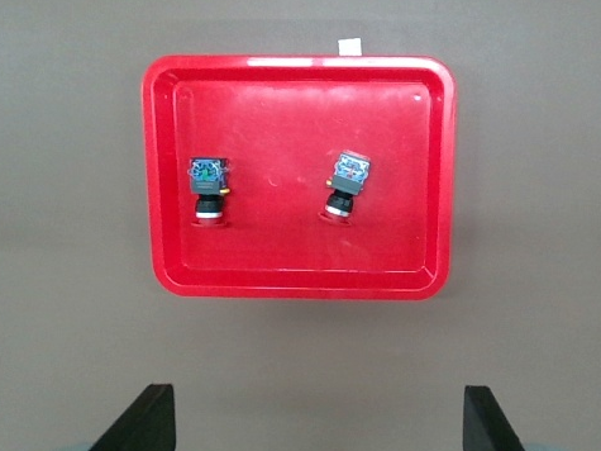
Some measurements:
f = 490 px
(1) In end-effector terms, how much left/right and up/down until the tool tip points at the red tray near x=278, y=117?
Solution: To aim the arm at the red tray, jog it 7.1 cm to the left and 13.2 cm up.
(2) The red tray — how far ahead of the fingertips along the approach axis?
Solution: The forward distance from the fingertips along the gripper's axis to the red tray is 39.1 cm.
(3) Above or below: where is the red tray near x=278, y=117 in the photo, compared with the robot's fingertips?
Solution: The red tray near x=278, y=117 appears above the robot's fingertips in the photo.
